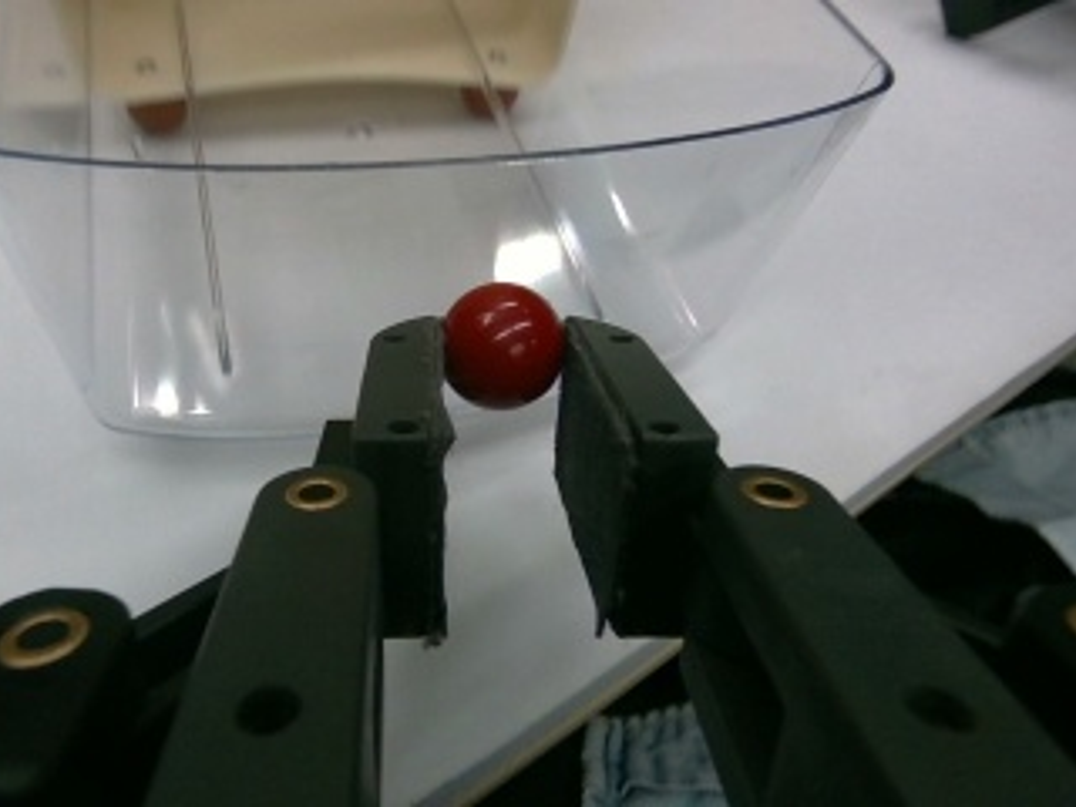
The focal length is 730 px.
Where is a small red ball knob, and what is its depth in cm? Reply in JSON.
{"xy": [502, 344], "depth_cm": 10.4}
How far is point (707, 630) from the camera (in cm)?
7.8
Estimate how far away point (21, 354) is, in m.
0.148
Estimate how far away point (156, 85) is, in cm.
18.7
